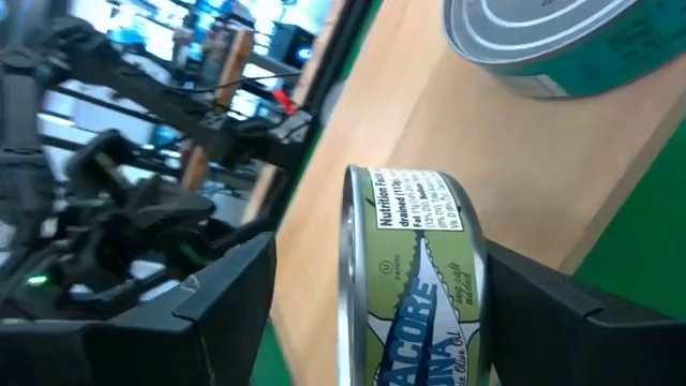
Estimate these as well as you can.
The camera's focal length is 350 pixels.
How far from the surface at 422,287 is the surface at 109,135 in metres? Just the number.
0.371

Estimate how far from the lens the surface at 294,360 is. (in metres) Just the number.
0.226

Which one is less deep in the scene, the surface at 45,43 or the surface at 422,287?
surface at 422,287

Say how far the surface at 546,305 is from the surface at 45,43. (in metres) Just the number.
0.624

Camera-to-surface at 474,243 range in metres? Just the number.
0.086

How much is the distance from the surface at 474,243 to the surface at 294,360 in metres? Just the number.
0.182

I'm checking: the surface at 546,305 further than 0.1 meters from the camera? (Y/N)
N

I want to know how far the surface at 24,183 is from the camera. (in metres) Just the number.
0.366

